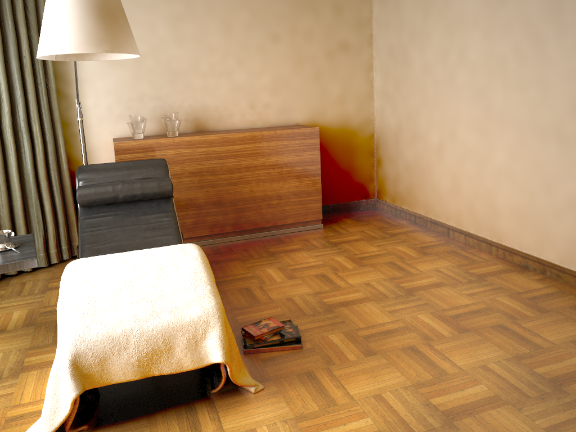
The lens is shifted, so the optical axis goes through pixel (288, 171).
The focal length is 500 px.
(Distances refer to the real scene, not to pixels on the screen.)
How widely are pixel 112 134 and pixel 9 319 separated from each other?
1.73m

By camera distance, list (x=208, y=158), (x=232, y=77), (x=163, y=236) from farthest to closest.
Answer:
(x=232, y=77), (x=208, y=158), (x=163, y=236)

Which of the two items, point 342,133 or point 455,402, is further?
point 342,133

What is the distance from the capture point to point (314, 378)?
2.12 metres

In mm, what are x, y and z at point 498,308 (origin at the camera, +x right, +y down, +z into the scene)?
(1138, 743, 2690)

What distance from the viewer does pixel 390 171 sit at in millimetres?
4740

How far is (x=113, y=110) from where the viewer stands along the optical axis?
4.09 m

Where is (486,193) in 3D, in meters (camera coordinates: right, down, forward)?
(1.41, 0.16, 3.54)

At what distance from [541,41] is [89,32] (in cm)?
252

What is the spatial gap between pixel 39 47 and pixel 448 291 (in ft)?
8.25

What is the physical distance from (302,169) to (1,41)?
2409 millimetres

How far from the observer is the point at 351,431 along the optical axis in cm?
178

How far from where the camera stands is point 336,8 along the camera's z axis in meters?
4.63

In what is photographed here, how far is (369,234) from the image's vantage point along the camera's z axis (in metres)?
4.16

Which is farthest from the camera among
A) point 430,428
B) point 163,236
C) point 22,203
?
point 22,203

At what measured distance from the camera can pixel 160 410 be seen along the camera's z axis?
6.40 ft

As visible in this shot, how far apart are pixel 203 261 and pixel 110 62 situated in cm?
246

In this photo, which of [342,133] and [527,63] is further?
[342,133]

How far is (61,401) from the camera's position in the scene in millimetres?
1780

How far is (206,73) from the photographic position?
4311 mm

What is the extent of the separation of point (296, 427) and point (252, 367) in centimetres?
46

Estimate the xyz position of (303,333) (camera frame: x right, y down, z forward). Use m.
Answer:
(0.08, 0.82, 2.51)
